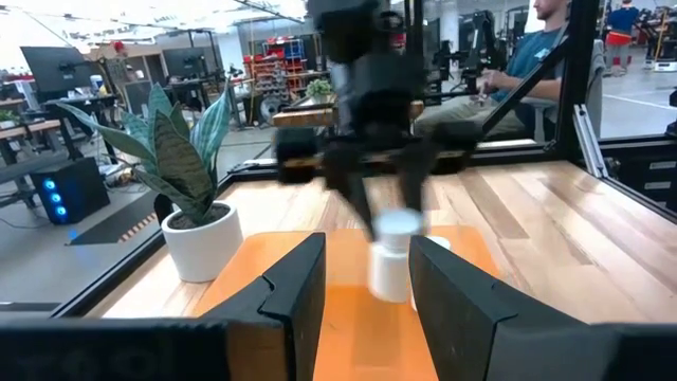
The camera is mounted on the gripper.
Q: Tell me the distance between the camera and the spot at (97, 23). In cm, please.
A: About 421 cm.
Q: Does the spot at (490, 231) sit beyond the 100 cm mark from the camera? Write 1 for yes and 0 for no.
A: 0
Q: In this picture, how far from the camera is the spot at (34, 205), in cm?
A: About 360 cm.
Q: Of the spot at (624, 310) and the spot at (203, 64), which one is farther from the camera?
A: The spot at (203, 64).
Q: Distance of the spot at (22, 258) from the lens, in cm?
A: About 258 cm.
